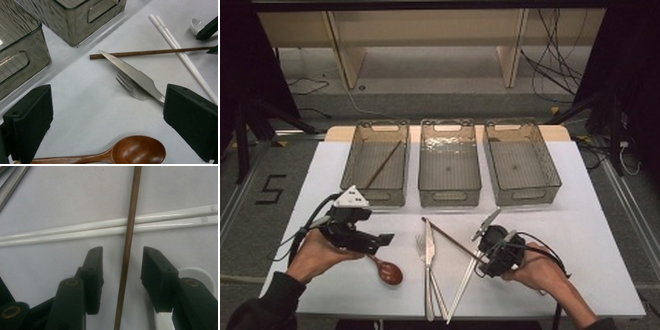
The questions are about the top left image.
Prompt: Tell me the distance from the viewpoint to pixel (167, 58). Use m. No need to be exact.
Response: 0.27 metres

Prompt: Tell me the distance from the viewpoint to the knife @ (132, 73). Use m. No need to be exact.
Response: 0.23 metres

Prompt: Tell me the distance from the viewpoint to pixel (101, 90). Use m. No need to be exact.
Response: 0.23 metres

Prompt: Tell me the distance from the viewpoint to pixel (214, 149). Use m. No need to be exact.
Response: 0.07 metres

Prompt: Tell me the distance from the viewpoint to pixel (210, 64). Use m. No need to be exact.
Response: 0.28 metres

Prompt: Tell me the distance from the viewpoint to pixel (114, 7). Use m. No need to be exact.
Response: 0.28 metres

